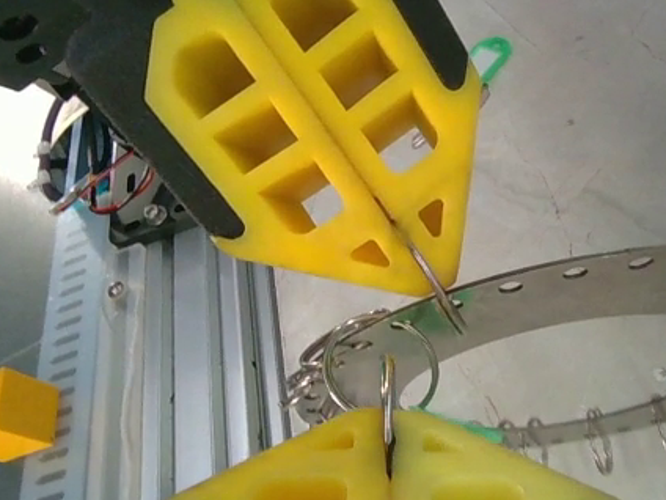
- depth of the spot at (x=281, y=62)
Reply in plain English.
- 0.091 metres or so.
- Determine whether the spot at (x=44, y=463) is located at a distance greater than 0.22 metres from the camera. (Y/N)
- Y
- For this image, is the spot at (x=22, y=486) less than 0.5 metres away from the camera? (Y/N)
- Y
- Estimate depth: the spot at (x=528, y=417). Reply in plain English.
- About 0.255 metres from the camera.
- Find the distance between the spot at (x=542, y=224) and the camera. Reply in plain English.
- 0.292 metres from the camera.
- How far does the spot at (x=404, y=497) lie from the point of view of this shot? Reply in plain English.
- 0.067 metres or so.
